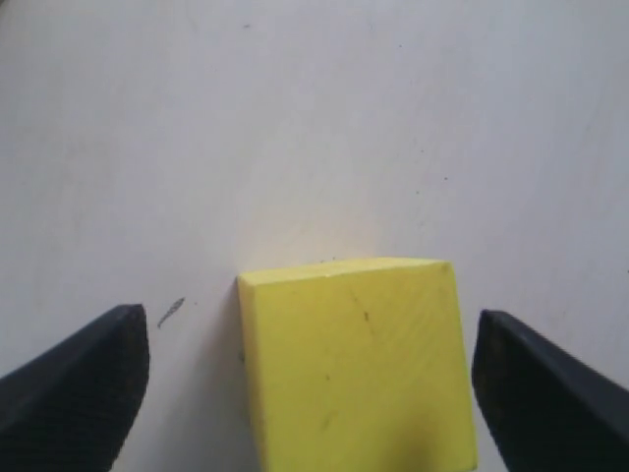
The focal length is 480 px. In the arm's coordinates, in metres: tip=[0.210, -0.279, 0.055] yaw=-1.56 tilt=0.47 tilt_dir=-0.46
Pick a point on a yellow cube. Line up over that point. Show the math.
Yellow cube: at (354, 365)
Where the gripper would land: (311, 336)
Offset right in the picture: about 0.011 m
Offset up in the picture: about -0.008 m
Picture right, in the arm's axes = (cos(yaw), sin(yaw)) = (cos(-1.56), sin(-1.56)) = (0.011, -1.000)
Picture up, in the arm's axes = (-sin(yaw), cos(yaw)) = (1.000, 0.011)
Move = offset right * picture right + offset up * picture up = 0.011 * (0.011, -1.000) + (-0.008) * (1.000, 0.011) = (-0.008, -0.011) m
New position = tip + move = (0.210, -0.279) + (-0.008, -0.011) = (0.202, -0.290) m
Distance to move = sqrt((-0.008)^2 + (-0.011)^2) = 0.014 m
Lined up already (within 0.02 m)? 0.014 < 0.02, so yes
